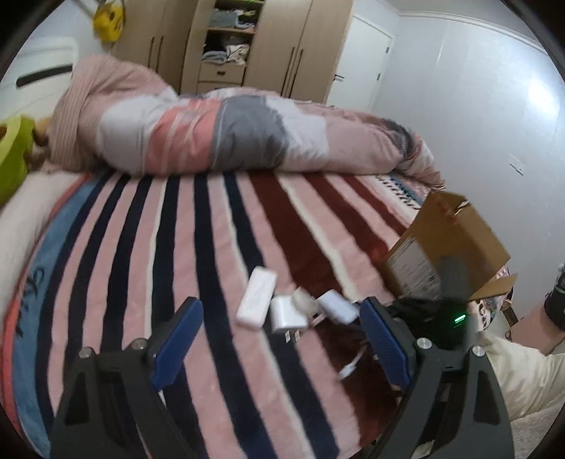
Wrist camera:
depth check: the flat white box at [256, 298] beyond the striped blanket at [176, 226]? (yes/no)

no

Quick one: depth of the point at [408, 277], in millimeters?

310

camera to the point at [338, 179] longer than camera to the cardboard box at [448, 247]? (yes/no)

yes

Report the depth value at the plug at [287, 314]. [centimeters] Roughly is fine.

25

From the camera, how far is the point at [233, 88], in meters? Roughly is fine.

0.89

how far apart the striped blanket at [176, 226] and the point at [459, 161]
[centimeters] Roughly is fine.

243

